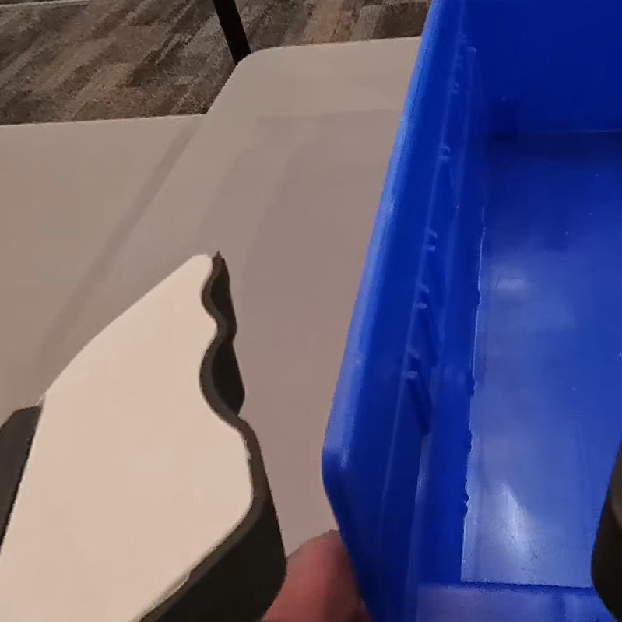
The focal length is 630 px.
**Depth of the spot at pixel <409, 307> from the viewer?**
Close to 0.163 m.

**What is the depth value of the spot at pixel <501, 244>?**
I'd estimate 0.282 m.

**Quick sanity check: the spot at pixel <307, 557> more than 0.25 m out from the camera? Answer yes or no.**
no

